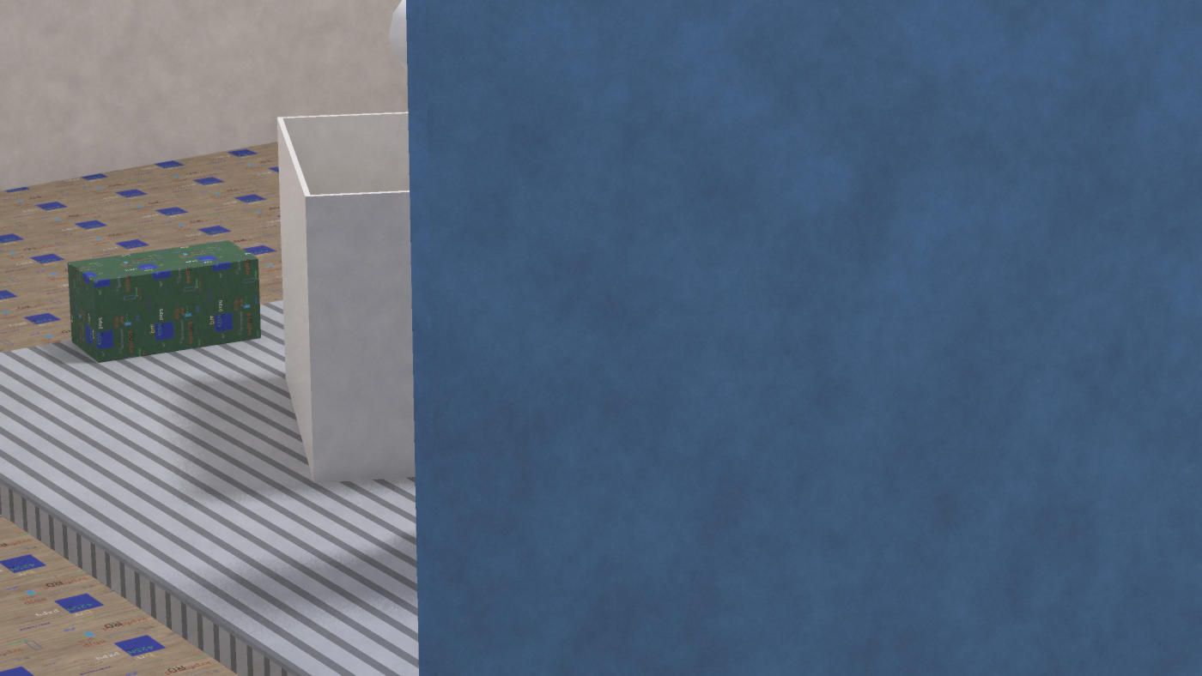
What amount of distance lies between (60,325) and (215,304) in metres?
2.653

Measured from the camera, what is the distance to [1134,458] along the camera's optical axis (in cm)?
203.1

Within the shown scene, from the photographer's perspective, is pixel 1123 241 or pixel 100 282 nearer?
pixel 1123 241

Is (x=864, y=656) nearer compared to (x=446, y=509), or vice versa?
(x=446, y=509)

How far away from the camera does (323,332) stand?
7.230ft

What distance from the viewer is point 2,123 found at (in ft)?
19.671

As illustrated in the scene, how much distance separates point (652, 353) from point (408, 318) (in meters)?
0.481

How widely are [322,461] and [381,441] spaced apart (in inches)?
1.82

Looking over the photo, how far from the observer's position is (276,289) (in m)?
5.353

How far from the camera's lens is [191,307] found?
2546mm

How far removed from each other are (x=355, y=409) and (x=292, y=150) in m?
0.220

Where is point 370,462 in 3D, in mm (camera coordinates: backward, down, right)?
(-2240, 93, -172)

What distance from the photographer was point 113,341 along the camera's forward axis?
2.520 meters

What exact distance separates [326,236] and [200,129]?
4.185 metres

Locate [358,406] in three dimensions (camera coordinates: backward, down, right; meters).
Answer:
(-2.225, 0.051, -0.179)

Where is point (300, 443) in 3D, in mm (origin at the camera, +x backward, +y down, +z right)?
(-2323, 81, -232)

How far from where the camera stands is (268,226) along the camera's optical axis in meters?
5.770

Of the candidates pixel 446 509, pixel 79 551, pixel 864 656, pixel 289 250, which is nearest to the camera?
pixel 446 509

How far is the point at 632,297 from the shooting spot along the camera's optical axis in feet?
5.725

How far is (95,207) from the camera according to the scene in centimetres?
590.7

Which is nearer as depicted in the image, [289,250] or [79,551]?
[79,551]

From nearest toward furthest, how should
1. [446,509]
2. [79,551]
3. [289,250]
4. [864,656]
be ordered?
[446,509] < [864,656] < [79,551] < [289,250]

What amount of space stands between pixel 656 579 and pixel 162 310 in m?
0.847
